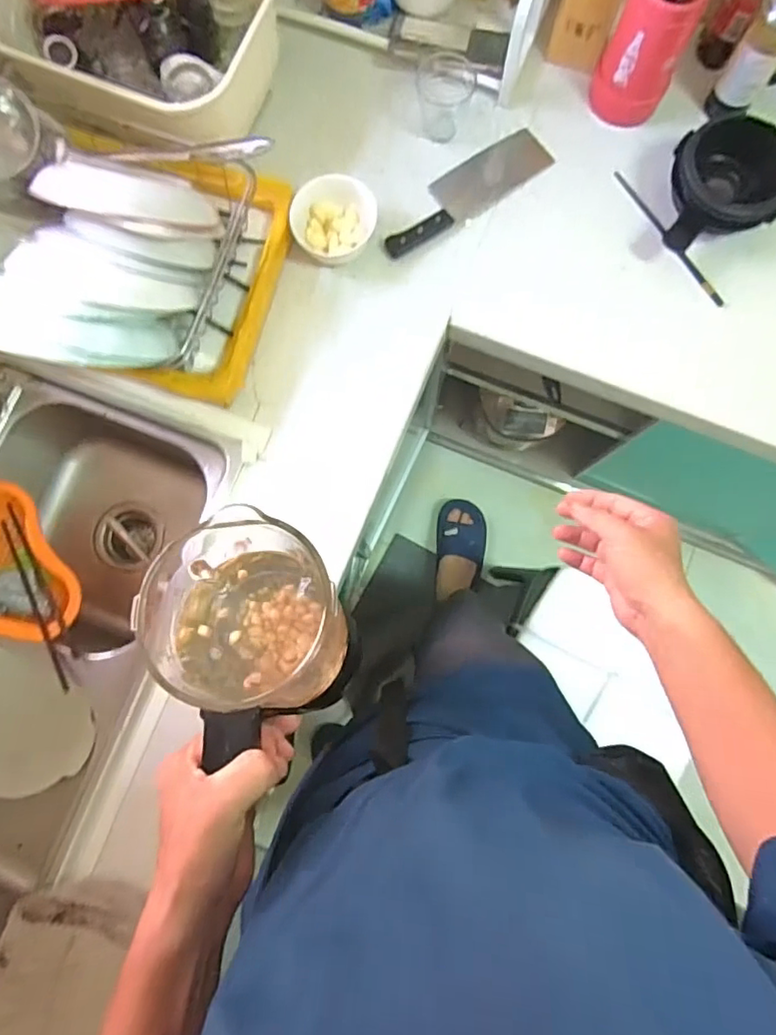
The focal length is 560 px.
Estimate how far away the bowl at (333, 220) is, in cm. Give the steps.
Endpoints: (333, 174), (333, 266)
Actual size ~ 12.3 cm
Size in pixels = 266 - 174 = 92 px
Distance = focal length * actual size / size in pixels = 560 * 12.3 / 92 = 74.9 cm
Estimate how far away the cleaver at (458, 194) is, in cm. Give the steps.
Endpoints: (383, 248), (541, 143)
Actual size ~ 25.8 cm
Size in pixels = sqrt((541 - 383)**2 + (248 - 143)**2) = 190 px
Distance = focal length * actual size / size in pixels = 560 * 25.8 / 190 = 76.0 cm
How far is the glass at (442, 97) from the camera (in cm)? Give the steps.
Endpoints: (445, 52), (445, 143)
Actual size ~ 12.2 cm
Size in pixels = 143 - 52 = 91 px
Distance = focal length * actual size / size in pixels = 560 * 12.2 / 91 = 75.1 cm
